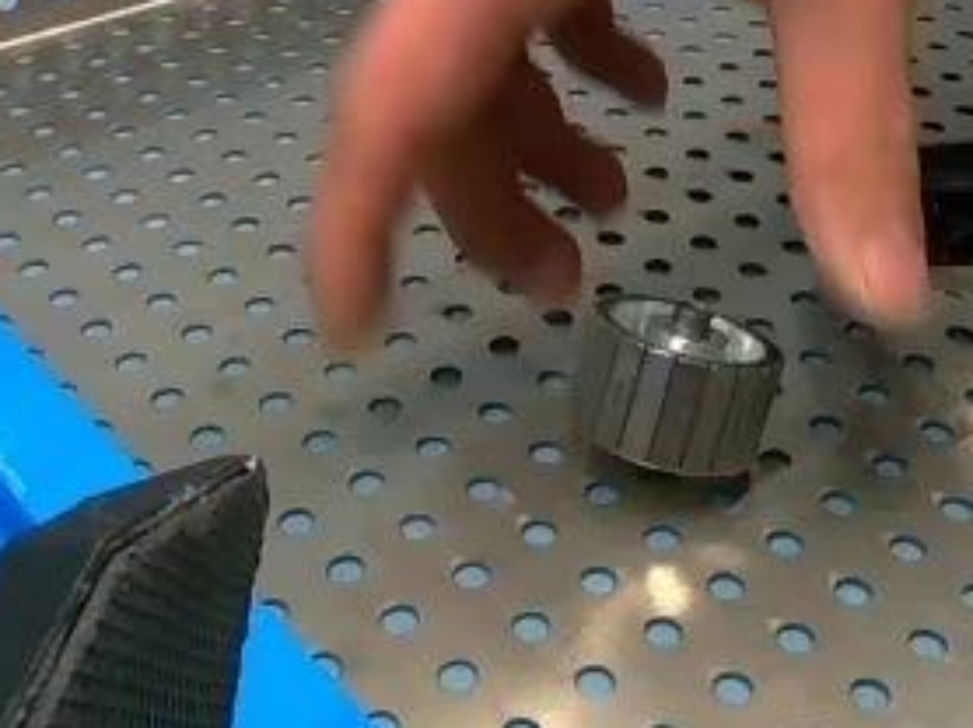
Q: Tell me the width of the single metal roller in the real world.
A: For the single metal roller, the width is 37 millimeters.
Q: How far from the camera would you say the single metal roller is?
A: The distance between the camera and the single metal roller comes out to 251 millimeters.
